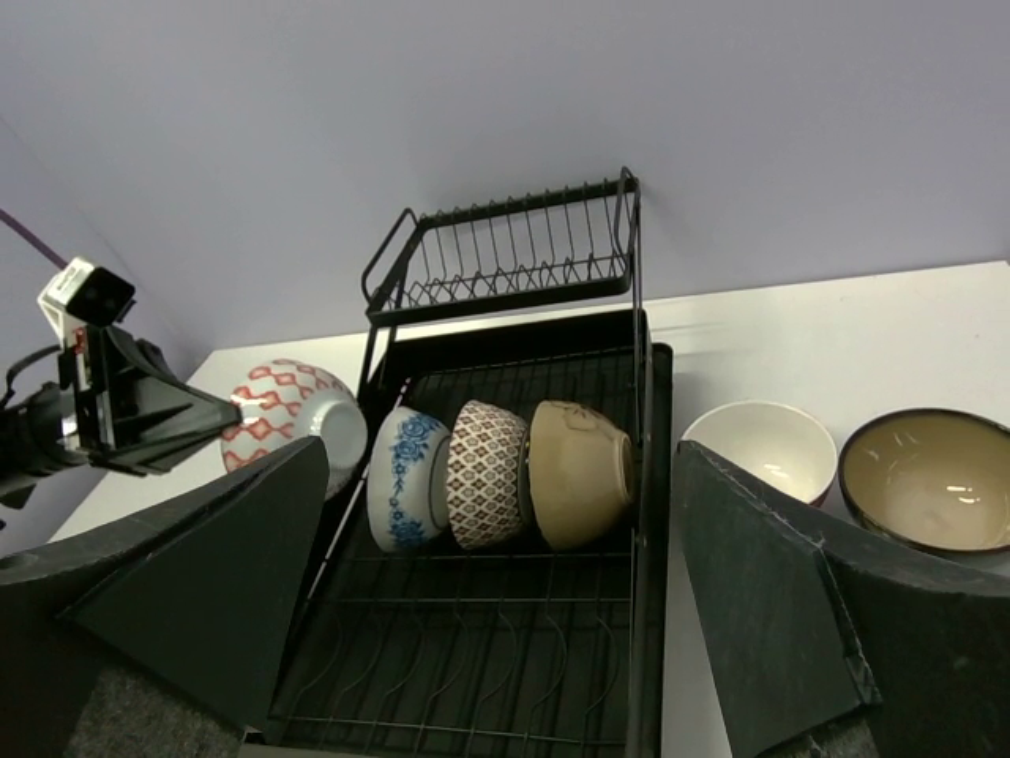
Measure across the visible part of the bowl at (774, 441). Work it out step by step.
Actual size ≈ 10.3 cm
Opposite edges: (714, 410), (834, 473)
Size in the image = sqrt((834 - 714)^2 + (473 - 410)^2) = 136 px
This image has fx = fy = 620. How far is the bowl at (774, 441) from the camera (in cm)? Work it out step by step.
Distance from the camera = focal length * actual size / size in the image = 620 * 10.3 / 136 = 47.0 cm
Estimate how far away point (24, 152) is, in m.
0.830
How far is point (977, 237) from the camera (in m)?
0.630
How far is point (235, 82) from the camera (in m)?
0.698
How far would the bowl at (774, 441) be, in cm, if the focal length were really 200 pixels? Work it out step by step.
Distance from the camera = focal length * actual size / size in the image = 200 * 10.3 / 136 = 15.1 cm
